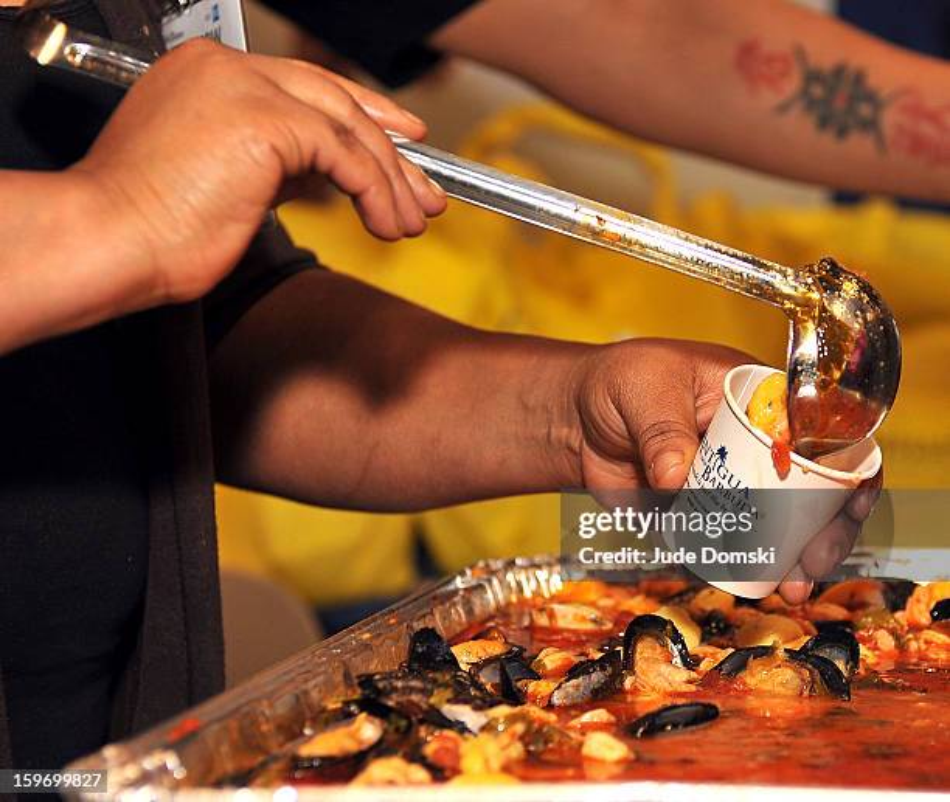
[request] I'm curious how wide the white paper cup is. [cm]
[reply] around 7.0 cm
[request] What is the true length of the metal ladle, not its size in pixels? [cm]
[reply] around 34.8 cm
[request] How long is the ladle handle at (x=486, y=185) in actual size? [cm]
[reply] around 30.0 cm
